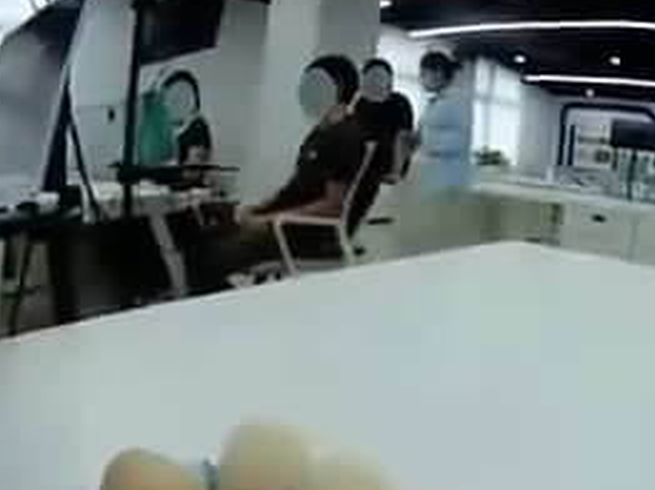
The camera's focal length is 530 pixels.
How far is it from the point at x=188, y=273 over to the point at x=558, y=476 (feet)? 6.5
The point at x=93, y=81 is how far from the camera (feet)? 13.5
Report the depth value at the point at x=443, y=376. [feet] 1.2
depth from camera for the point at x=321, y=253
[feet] 6.9
